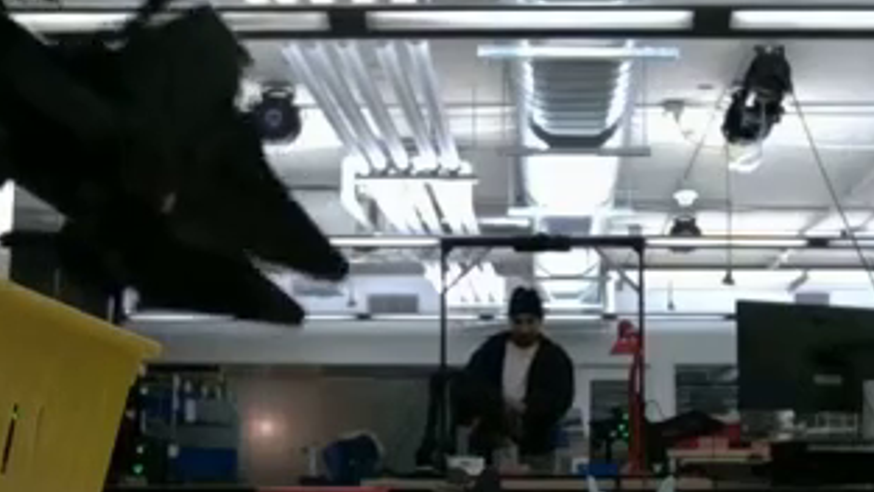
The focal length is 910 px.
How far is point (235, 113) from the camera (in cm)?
34.8
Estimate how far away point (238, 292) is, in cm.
44.2
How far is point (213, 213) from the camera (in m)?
0.351
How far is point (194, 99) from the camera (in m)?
0.319
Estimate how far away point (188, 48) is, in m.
0.322
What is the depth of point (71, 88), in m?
0.363
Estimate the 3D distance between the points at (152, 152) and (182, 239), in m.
0.136
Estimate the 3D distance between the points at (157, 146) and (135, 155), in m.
0.009
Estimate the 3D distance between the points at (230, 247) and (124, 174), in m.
0.120
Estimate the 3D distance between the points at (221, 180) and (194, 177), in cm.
1.8
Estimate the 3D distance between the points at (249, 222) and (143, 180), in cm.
4.5
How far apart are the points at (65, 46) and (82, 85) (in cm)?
1.9
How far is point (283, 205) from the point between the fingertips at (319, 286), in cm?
5.8
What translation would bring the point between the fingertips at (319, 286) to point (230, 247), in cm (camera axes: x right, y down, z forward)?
-5.0, -2.1, 2.5
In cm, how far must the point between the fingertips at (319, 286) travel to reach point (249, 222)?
6.5
